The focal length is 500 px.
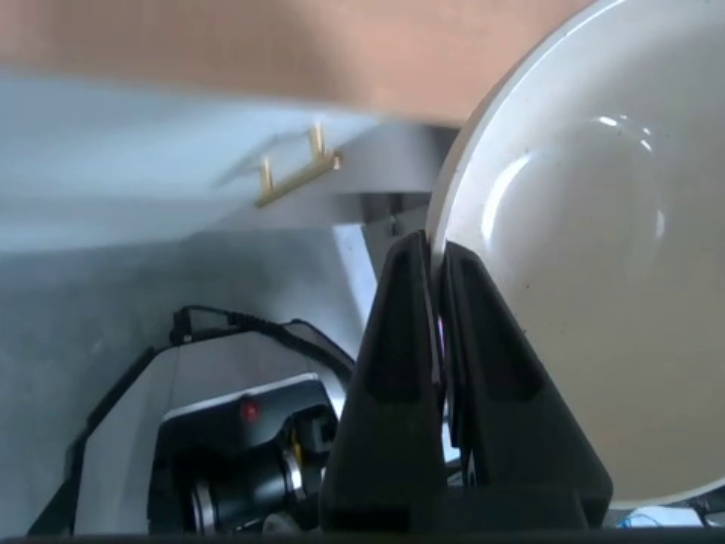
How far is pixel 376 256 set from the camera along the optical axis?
103.2cm

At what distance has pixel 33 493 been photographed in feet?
2.582

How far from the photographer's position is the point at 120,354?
0.862 metres

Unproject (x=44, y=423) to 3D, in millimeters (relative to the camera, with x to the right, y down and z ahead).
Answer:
(-497, 239, 793)

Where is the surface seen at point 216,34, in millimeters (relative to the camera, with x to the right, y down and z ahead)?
(-56, -93, 195)

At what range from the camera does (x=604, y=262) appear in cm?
16.8

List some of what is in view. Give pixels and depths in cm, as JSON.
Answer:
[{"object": "deep bowl", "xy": [671, 259], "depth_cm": 16.1}]

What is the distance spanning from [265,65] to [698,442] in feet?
0.684

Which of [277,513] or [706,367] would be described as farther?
[277,513]

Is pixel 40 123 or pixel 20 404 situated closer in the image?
pixel 40 123

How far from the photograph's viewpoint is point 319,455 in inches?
33.31

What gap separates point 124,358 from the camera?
0.864m

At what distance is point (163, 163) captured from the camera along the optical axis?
360mm

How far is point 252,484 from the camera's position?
0.777 meters

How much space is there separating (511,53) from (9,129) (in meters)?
0.288

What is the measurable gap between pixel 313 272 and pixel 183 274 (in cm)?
26.6

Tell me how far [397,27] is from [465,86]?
0.052m

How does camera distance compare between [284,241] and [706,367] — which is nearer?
[706,367]
